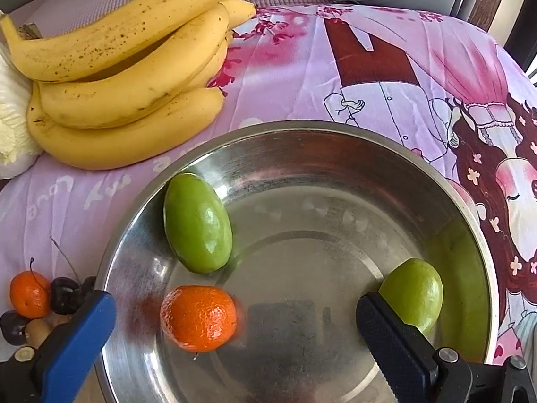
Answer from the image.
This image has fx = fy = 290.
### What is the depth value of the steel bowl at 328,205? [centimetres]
about 18.0 centimetres

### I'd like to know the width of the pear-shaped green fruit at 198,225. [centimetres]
about 3.6 centimetres

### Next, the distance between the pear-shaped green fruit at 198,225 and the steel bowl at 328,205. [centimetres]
about 8.6 centimetres

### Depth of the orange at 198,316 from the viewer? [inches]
about 5.3 inches

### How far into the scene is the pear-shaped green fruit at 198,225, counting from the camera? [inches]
about 6.0 inches

